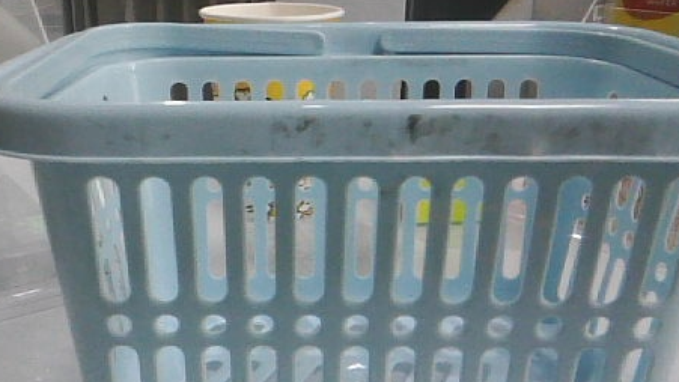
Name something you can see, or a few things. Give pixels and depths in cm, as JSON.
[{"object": "yellow popcorn paper cup", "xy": [268, 12], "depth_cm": 68.0}]
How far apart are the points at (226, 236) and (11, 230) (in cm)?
41.8
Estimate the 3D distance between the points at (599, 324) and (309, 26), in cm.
25.0
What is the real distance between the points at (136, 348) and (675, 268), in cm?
21.4
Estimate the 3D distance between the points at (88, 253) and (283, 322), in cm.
8.1
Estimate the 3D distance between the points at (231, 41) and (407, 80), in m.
0.11
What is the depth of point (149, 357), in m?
0.30
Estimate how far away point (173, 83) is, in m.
0.45
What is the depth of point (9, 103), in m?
0.25
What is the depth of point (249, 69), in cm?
44.5
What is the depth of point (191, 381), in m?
0.31
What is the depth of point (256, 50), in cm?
44.6
